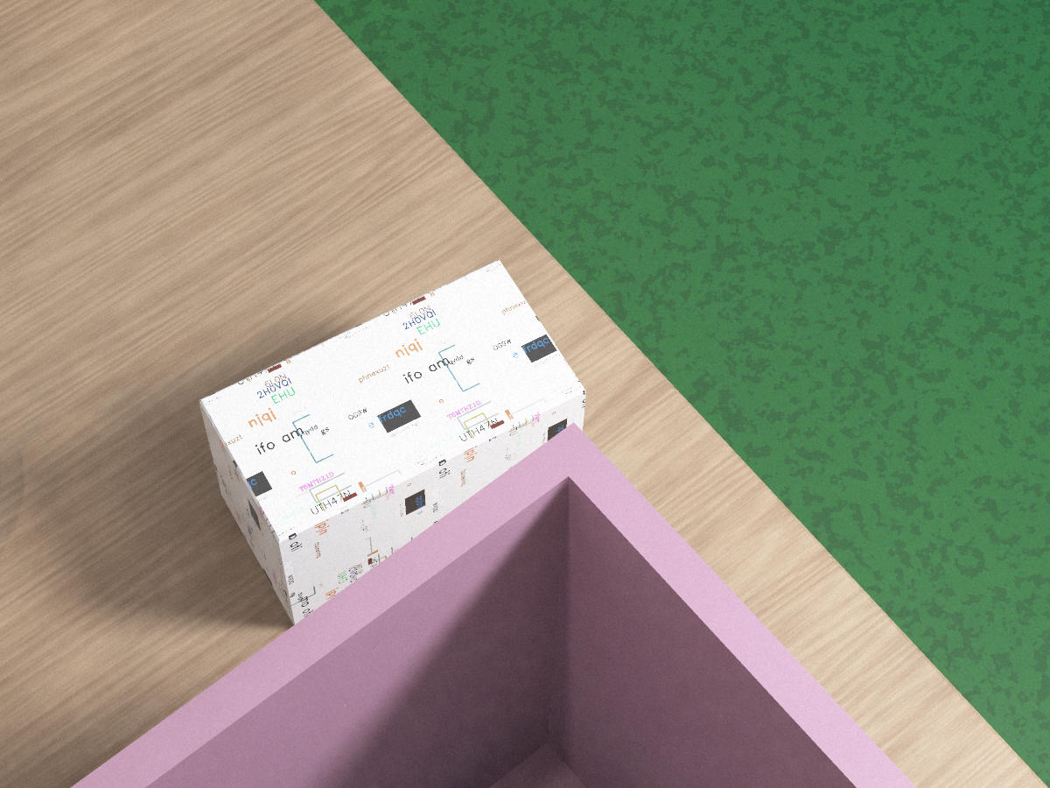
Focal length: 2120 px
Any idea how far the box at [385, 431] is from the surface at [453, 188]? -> 7.0 inches
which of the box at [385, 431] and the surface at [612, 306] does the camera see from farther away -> the surface at [612, 306]
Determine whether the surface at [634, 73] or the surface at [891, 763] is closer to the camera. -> the surface at [891, 763]
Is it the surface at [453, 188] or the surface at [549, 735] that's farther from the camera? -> the surface at [453, 188]
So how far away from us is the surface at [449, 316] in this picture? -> 30.5 inches
